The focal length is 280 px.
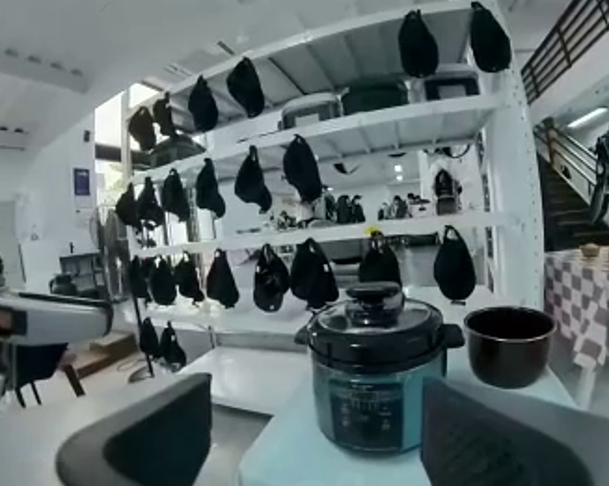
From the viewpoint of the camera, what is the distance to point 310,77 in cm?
142.2

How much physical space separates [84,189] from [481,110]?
549.8 cm

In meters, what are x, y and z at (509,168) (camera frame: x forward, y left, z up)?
(1.174, -1.007, 0.370)

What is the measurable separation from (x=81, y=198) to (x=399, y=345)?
17.791 ft

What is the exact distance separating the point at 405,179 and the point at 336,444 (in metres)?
6.234

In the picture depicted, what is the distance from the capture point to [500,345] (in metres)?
0.498

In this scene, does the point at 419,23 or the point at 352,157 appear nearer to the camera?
the point at 419,23

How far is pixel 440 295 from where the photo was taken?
1327mm

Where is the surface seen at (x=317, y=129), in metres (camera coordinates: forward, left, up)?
(1.056, -0.049, 0.446)

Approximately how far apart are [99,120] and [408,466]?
20.596 feet

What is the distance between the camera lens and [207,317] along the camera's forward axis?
134.5cm

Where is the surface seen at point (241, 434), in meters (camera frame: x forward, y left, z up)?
(1.341, 0.351, -1.043)

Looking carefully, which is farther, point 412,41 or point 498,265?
point 498,265

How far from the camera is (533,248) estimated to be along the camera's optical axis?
819 mm

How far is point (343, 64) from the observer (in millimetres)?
1311

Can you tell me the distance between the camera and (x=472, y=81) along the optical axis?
39.02 inches

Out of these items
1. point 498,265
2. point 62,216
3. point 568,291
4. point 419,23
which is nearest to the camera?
point 419,23

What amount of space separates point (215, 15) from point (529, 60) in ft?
17.593

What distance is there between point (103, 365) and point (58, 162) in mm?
3442

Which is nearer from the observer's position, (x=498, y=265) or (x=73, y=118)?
(x=498, y=265)

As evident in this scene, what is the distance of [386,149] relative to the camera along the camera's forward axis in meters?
1.519

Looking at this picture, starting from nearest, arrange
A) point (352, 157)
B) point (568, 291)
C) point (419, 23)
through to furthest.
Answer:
point (419, 23), point (568, 291), point (352, 157)

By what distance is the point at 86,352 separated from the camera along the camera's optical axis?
2278 mm
